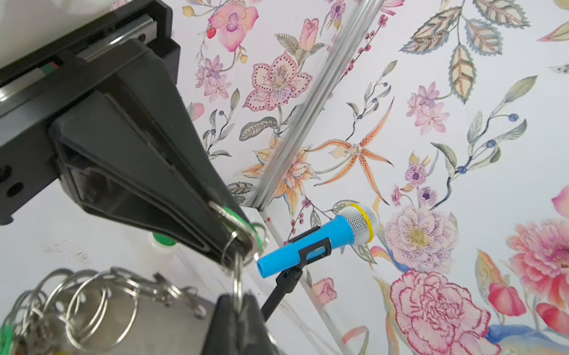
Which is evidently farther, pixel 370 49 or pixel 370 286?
pixel 370 49

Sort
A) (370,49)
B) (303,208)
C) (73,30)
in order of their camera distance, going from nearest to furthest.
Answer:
(73,30)
(370,49)
(303,208)

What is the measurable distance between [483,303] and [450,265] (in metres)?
0.06

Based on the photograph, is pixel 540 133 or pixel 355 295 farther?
pixel 355 295

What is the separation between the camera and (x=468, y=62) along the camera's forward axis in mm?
621

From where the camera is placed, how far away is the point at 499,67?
589mm

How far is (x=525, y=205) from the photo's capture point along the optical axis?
553mm

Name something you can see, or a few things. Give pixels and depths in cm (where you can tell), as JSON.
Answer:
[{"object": "grey keyring", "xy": [163, 319]}, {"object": "microphone", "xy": [315, 245], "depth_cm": 45.6}]

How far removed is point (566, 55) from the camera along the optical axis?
0.53 metres

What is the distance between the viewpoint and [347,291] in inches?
29.04

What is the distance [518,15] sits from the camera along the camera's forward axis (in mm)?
574

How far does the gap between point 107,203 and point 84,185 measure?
0.01m

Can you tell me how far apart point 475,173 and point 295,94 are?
40.1 cm

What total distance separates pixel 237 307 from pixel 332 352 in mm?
617

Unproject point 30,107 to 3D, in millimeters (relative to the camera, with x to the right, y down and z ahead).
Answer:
(-83, -21, 95)

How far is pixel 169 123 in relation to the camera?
118mm

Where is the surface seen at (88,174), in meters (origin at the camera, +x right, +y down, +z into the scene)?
(-0.079, -0.001, 0.123)

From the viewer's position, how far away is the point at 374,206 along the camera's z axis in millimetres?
721
